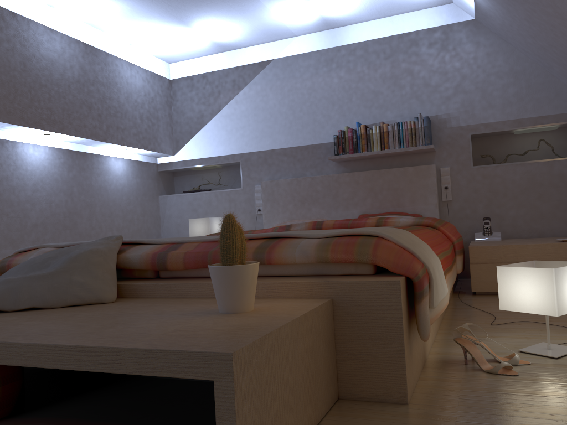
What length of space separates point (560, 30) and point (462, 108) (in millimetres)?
1130

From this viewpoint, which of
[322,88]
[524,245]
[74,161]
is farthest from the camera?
[322,88]

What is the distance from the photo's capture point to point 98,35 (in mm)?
4365

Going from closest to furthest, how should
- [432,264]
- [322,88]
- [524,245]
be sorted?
[432,264] → [524,245] → [322,88]

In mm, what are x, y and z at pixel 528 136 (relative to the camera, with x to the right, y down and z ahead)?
(2141, -660, 4290)

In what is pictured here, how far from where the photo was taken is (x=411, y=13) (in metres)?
4.38

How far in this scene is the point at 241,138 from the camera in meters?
5.02

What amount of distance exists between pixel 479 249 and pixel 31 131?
3.40m

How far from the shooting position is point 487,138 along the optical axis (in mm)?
4415

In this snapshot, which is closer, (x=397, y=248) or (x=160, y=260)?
(x=397, y=248)

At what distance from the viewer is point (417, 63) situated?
14.3ft

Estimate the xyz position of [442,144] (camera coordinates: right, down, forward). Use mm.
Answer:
(1385, -590, 4273)

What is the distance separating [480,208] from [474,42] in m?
1.42

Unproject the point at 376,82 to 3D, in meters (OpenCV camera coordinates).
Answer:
(0.85, -1.19, 4.50)

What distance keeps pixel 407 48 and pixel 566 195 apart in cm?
182

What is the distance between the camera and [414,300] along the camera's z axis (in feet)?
4.96

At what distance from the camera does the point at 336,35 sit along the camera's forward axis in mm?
4644

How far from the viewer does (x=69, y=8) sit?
155 inches

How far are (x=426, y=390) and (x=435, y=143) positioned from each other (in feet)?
10.3

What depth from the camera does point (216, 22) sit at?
436cm

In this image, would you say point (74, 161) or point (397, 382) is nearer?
point (397, 382)

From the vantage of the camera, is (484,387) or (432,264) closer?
(484,387)

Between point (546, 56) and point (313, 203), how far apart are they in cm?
222
